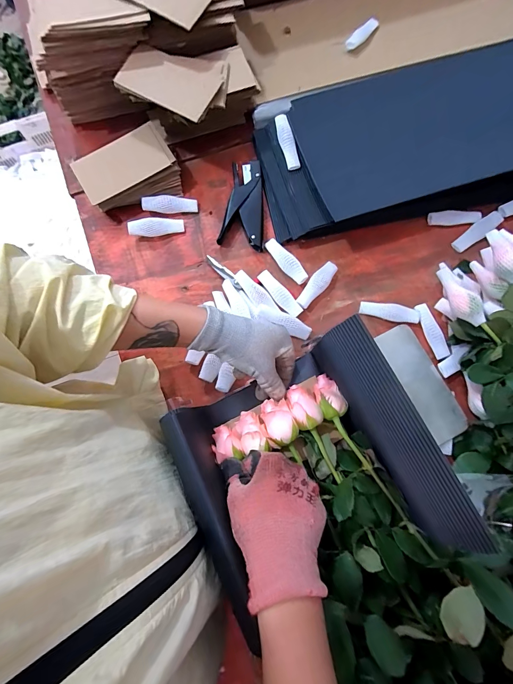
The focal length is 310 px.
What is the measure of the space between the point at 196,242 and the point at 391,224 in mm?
330

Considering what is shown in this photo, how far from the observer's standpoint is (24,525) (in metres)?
0.166

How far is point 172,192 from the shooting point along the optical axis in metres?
0.534

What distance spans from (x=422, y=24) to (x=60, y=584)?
0.947m

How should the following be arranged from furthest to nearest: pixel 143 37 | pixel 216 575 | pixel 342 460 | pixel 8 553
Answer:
pixel 143 37
pixel 342 460
pixel 216 575
pixel 8 553

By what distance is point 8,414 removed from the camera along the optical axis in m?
0.208

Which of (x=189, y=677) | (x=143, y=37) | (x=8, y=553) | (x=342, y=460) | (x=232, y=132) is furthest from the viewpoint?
(x=232, y=132)

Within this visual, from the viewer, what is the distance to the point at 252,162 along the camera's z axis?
53.0 cm

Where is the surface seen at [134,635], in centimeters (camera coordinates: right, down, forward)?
(-7.0, 16.9, 18.1)

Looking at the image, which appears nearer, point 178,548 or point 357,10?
point 178,548

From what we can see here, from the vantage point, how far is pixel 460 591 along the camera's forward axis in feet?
0.855

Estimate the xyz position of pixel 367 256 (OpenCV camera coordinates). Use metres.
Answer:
(0.183, -0.141, 0.520)

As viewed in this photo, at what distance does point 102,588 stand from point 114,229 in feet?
1.665

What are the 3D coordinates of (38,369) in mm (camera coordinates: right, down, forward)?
(-193, 25, 277)

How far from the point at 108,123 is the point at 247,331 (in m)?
0.530

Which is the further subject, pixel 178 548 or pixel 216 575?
pixel 216 575

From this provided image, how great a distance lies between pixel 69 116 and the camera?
556mm

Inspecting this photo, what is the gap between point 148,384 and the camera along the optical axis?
1.326ft

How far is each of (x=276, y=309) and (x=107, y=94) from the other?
466 mm

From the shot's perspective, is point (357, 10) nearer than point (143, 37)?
No

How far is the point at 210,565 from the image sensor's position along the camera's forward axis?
300 millimetres

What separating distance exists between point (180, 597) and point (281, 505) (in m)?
0.094

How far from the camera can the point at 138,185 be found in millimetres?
502
